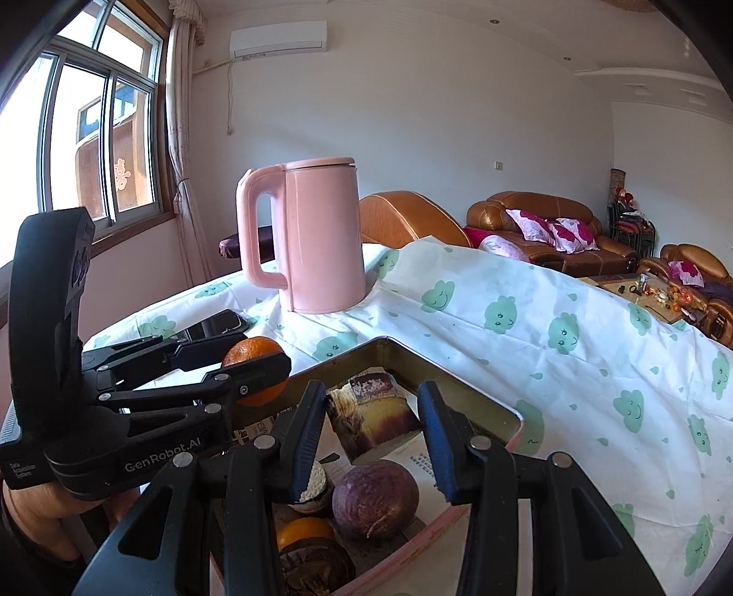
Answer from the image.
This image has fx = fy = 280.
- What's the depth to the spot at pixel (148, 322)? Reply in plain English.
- About 33.3 cm.
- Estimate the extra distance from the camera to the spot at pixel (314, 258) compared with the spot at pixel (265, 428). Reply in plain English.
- My estimate is 16.7 cm.
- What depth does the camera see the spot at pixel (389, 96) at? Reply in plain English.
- Somewhere near 189.3 cm.
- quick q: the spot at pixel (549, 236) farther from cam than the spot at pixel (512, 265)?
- yes
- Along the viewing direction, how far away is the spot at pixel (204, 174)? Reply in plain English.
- 181.3 cm.
